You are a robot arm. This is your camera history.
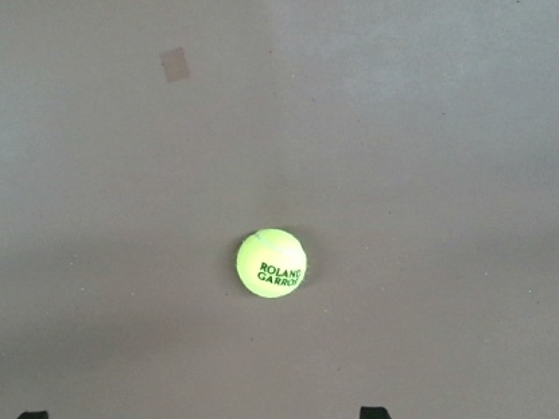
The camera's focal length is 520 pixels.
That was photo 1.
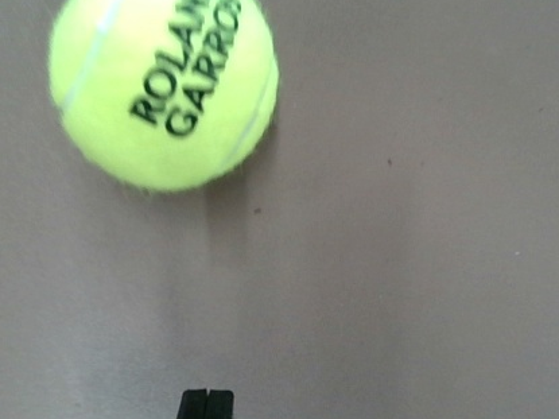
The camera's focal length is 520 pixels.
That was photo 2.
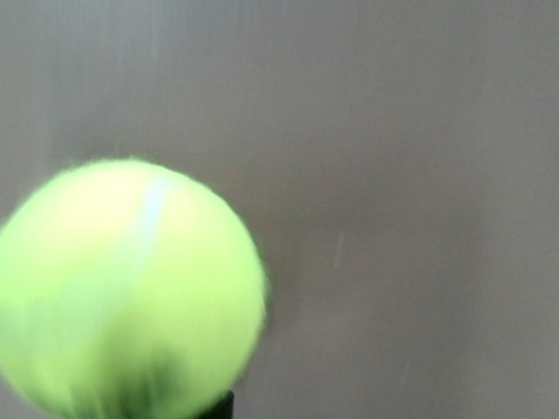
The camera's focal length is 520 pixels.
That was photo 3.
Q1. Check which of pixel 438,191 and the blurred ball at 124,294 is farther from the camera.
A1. pixel 438,191

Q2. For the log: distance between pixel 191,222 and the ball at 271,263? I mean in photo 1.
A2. 0.107 meters

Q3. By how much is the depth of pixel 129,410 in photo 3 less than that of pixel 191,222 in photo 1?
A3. 0.413 meters

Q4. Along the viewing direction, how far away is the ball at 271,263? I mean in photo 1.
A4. 0.489 meters

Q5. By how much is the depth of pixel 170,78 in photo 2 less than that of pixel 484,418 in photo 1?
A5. 0.467 meters

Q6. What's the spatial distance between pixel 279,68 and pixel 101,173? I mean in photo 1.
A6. 0.211 meters

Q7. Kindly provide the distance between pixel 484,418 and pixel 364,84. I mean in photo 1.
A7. 0.396 meters

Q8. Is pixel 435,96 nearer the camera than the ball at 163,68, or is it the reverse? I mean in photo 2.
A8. the ball at 163,68

